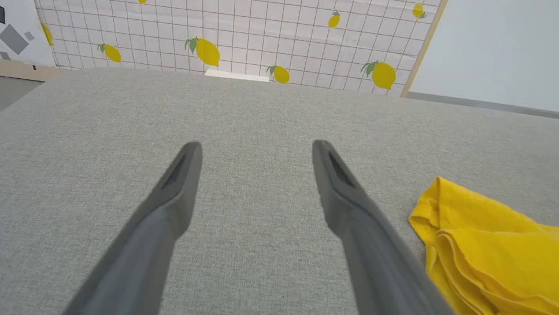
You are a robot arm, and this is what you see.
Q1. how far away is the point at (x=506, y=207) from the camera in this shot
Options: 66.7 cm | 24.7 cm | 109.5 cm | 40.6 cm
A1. 24.7 cm

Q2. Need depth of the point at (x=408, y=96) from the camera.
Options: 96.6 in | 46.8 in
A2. 46.8 in

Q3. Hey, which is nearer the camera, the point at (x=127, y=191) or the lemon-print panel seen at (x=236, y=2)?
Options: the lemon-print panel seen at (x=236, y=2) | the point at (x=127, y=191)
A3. the point at (x=127, y=191)

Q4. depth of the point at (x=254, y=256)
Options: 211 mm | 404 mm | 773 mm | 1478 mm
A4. 211 mm

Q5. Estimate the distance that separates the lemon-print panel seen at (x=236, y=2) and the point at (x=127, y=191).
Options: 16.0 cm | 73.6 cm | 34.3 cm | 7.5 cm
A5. 73.6 cm

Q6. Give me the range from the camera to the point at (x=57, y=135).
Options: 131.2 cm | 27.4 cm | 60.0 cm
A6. 27.4 cm

